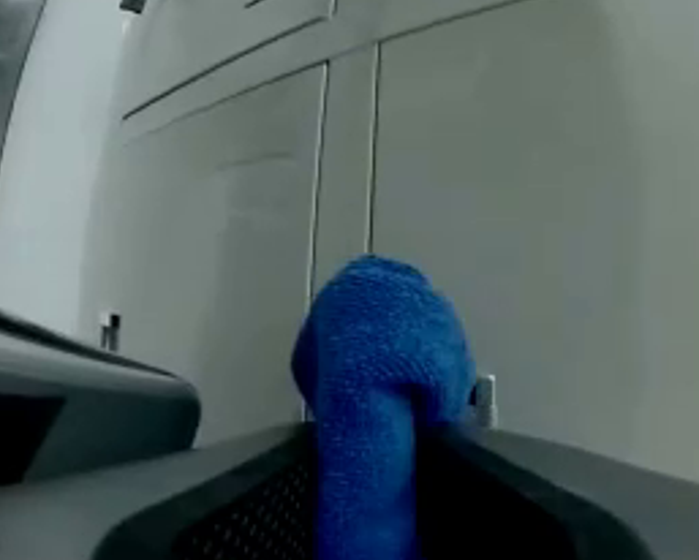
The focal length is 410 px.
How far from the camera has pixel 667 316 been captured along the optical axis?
0.340ft

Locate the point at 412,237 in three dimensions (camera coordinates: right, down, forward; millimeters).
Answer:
(25, -16, 159)

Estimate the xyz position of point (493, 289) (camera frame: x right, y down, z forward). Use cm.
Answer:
(5.0, 0.4, 13.9)

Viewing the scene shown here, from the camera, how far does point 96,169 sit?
0.39m

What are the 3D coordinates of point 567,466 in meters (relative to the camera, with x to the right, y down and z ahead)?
(0.042, 0.038, 0.073)

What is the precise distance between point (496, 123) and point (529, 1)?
55 mm

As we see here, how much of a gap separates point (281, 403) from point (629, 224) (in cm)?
16.7

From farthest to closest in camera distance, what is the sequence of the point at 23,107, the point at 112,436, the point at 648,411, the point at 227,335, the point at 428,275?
the point at 23,107, the point at 227,335, the point at 428,275, the point at 648,411, the point at 112,436

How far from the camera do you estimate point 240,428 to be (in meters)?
0.22

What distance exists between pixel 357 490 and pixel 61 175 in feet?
1.43

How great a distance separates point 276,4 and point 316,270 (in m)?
0.18

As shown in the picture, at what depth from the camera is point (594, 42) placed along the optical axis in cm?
11.6

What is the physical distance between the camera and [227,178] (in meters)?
0.24

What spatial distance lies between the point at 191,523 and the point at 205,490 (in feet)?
0.03

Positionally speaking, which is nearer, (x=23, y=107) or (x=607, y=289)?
(x=607, y=289)

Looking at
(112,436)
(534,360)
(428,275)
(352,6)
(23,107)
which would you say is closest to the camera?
(112,436)

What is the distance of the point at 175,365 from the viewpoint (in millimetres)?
258

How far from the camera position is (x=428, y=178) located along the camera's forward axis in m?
0.16

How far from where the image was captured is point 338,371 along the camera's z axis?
0.295 ft

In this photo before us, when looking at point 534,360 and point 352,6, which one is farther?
point 352,6

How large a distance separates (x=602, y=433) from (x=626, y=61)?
0.412 feet

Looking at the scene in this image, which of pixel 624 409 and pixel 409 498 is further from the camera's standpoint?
pixel 624 409

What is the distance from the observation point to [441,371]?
3.58 inches
